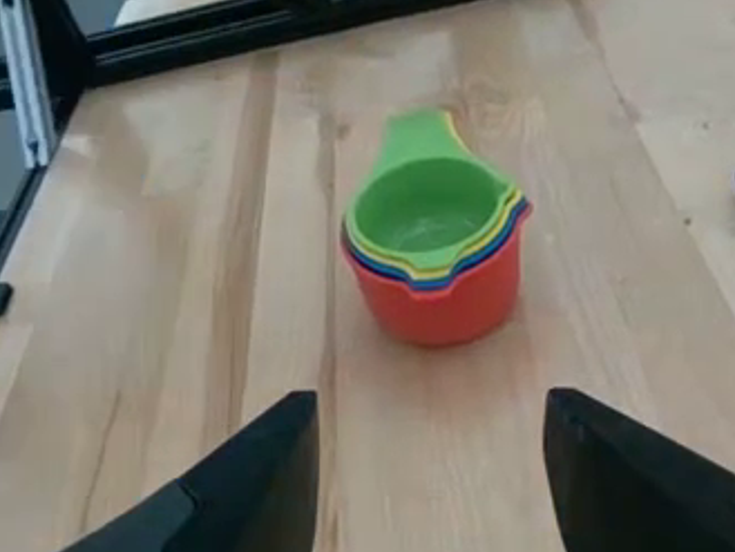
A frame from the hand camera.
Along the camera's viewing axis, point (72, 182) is 53.9 cm out.
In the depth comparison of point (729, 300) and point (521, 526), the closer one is point (521, 526).
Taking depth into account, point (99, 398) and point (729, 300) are 31.6 cm apart.
